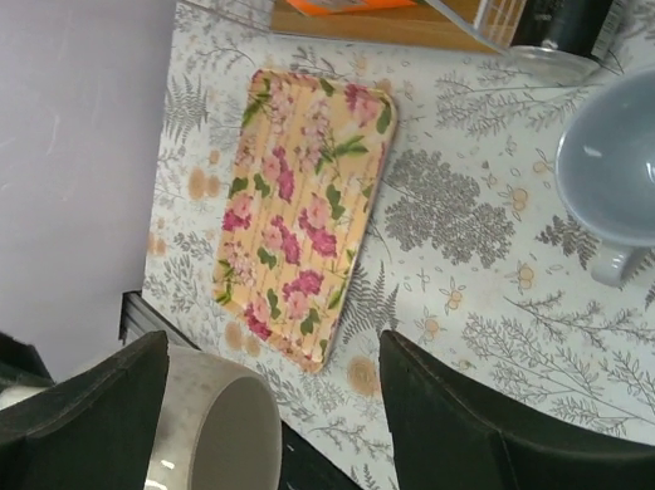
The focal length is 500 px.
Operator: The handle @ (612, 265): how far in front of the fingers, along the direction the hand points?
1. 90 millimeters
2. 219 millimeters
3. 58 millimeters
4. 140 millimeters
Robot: 1. 90 millimeters
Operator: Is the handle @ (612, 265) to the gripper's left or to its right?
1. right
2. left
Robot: 1. right
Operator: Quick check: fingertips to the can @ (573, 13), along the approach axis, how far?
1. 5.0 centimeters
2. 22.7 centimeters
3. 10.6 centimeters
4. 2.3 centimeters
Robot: 2. 22.7 centimeters
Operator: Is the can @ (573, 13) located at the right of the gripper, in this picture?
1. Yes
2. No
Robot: 1. Yes
